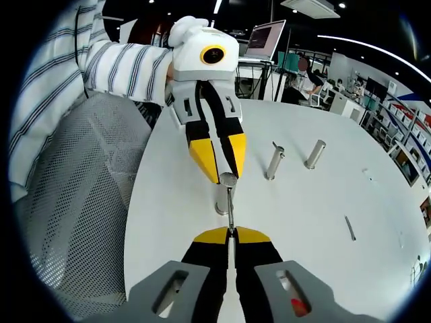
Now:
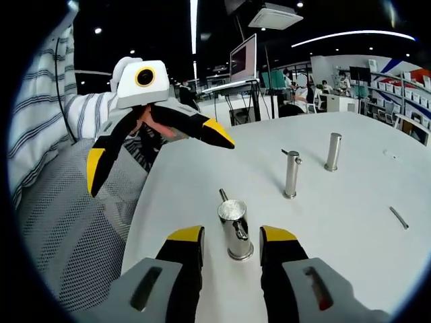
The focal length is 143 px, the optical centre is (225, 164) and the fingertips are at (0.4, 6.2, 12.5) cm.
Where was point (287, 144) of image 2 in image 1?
[279, 131]
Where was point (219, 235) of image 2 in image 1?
[210, 192]
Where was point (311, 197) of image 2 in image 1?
[285, 184]
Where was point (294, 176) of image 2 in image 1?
[276, 165]
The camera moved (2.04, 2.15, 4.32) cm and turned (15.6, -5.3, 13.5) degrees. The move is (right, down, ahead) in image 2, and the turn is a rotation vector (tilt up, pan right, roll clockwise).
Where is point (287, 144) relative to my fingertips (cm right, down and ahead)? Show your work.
Same point in image 1: (279, 131)
Lens distortion: too large to triangulate
Depth by eye ≈ 31.8 cm
Right of the camera ≈ 14.9 cm
Down from the camera ≈ -4.8 cm
Offset = (right, down, depth) - fingertips = (14.9, -4.8, 31.8) - (0.4, 6.2, 12.5) = (14.5, -11.0, 19.3) cm
Would closing now pinch that exact spot? no
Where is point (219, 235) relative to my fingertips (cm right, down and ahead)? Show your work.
Same point in image 1: (210, 192)
Lens distortion: too large to triangulate
Depth by eye ≈ 14.2 cm
Right of the camera ≈ -0.6 cm
Down from the camera ≈ 7.7 cm
Offset = (right, down, depth) - fingertips = (-0.6, 7.7, 14.2) - (0.4, 6.2, 12.5) = (-1.0, 1.5, 1.7) cm
Would closing now pinch that exact spot? no
